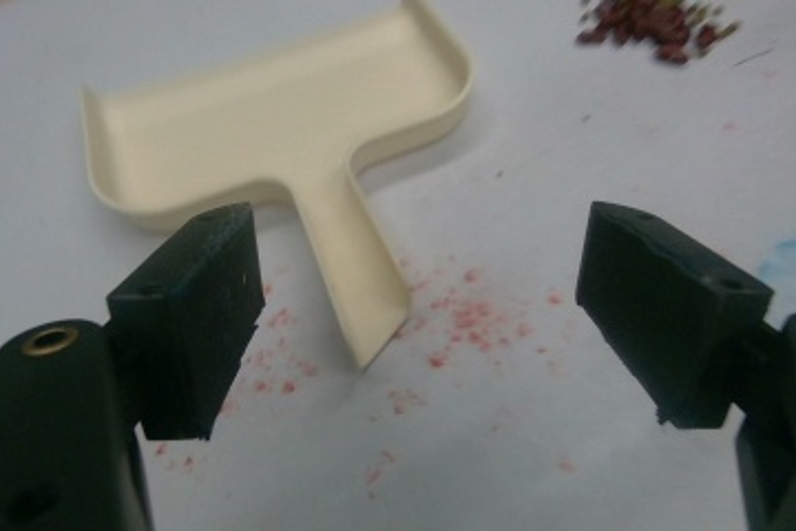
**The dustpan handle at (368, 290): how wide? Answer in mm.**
28 millimeters

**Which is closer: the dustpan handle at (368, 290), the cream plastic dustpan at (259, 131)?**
the dustpan handle

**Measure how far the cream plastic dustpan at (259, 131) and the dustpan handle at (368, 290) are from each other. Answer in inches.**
4.2 inches

